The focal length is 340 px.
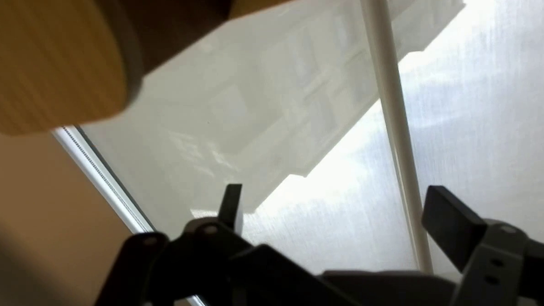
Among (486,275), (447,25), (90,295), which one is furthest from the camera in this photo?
(90,295)

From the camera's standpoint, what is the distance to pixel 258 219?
3.430 ft

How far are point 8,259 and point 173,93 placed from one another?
86.5cm

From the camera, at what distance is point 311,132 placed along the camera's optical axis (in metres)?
0.871

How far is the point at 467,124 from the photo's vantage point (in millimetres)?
833

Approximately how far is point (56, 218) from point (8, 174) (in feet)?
0.600

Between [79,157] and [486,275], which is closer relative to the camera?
[486,275]

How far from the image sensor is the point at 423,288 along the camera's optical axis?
3.48 inches

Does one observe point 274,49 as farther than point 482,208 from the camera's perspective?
No

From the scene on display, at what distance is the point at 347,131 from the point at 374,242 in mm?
433

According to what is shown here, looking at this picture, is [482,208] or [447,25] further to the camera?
[482,208]

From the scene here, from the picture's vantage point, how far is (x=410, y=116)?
0.837m

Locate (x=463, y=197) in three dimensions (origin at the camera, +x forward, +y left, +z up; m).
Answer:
(0.970, -0.552, -0.129)

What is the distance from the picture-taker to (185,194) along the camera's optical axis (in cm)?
100.7

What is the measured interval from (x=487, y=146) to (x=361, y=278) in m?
0.937

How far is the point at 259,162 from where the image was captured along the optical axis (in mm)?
928

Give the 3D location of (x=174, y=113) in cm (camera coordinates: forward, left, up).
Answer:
(86.1, 25.1, 10.1)

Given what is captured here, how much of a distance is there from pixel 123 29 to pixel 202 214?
101.1 centimetres

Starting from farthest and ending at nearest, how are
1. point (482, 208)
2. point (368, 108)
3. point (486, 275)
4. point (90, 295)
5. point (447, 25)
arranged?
point (90, 295) → point (482, 208) → point (368, 108) → point (447, 25) → point (486, 275)

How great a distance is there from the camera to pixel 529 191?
94.4cm

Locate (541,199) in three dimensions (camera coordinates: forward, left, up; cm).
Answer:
(95.7, -76.3, -13.1)

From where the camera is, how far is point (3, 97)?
0.100 metres

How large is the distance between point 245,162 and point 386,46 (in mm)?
457
